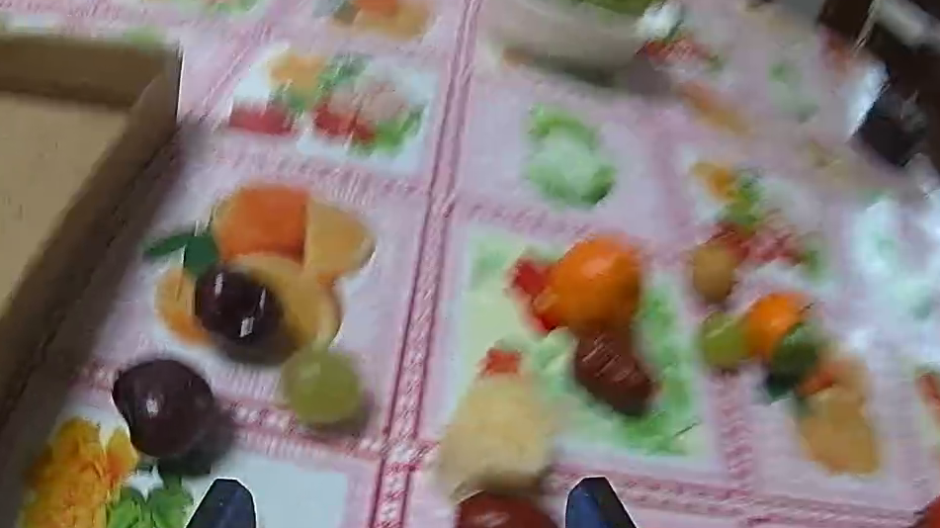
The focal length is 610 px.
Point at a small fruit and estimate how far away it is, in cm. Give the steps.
Pixel: (598, 366)
Edge pixels: (594, 334), (629, 416)
Span in the image = √((629 − 594)² + (416 − 334)²) = 89 px
Actual span ≈ 3.0 cm
Distance from the camera = focal length × actual span / span in the image = 610 × 3.0 / 89 = 20.6 cm
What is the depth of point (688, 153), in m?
0.332
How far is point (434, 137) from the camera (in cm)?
28.6
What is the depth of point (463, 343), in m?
0.209
